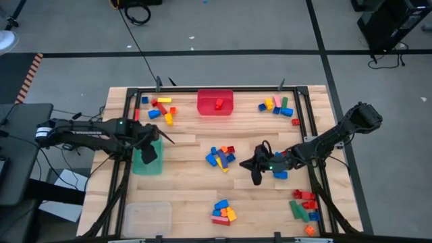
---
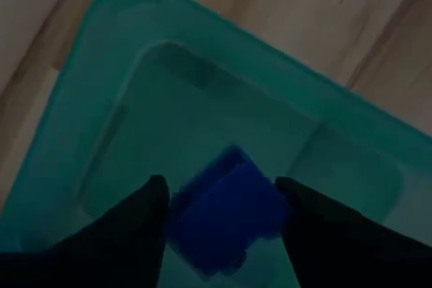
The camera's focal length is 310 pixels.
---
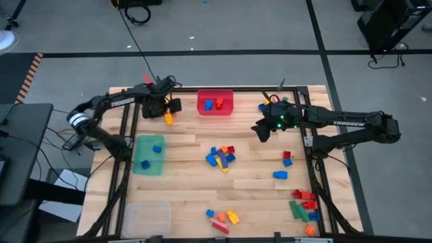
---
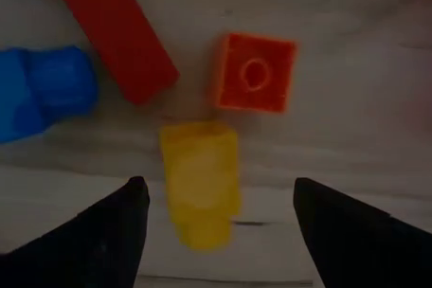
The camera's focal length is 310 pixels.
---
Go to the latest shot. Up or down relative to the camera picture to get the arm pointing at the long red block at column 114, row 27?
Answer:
Up
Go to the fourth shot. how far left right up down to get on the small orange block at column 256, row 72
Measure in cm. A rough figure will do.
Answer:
2 centimetres to the right / 4 centimetres up
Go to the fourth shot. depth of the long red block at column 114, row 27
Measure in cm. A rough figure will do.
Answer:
13 centimetres
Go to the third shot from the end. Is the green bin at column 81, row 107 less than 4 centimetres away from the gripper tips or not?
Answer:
No
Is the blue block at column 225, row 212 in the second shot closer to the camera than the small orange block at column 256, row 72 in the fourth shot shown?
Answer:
Yes
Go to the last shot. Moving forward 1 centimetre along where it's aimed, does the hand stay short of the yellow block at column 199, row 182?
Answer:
Yes
